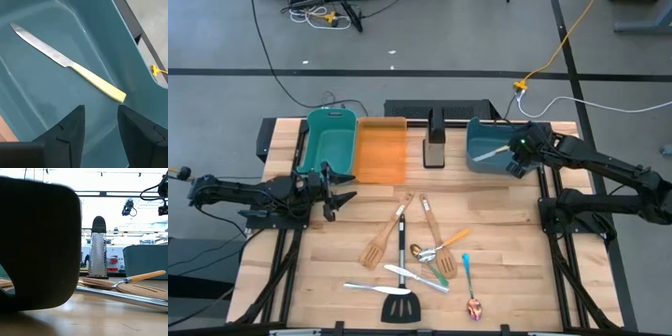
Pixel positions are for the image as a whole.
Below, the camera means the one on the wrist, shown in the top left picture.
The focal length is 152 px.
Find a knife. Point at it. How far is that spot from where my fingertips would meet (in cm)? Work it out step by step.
Where the fingertips would meet: pixel (104, 110), depth ≈ 10.9 cm
Knife: pixel (67, 62), depth ≈ 24.8 cm
Ahead = object depth - fingertip depth = 24.8 - 10.9 = 13.9 cm
Right of the fingertips ≈ -4.6 cm
Down from the fingertips ≈ -5.5 cm
Distance = sqrt(ahead^2 + right^2 + down^2) = sqrt(13.9^2 + (-4.6)^2 + (-5.5)^2) = 15.6 cm
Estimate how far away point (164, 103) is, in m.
0.220
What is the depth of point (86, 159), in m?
0.232
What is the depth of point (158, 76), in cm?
158.9
